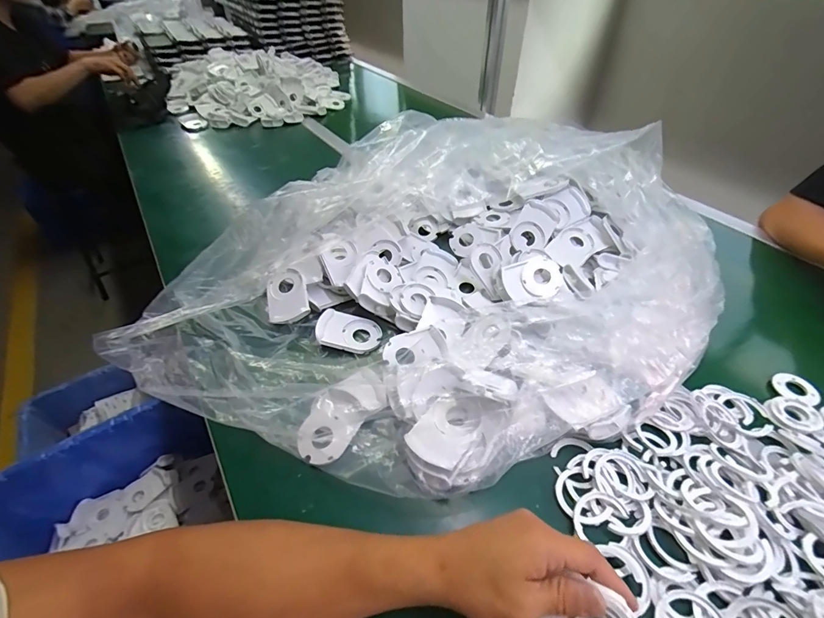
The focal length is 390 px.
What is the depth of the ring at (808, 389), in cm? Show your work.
Edges: (770, 380), (821, 397)
Physical span ≈ 6.2 cm
Apparent span = sqrt((821 - 770)^2 + (397 - 380)^2) = 54 px
Distance = focal length * physical span / apparent span = 390 * 6.2 / 54 = 44.8 cm
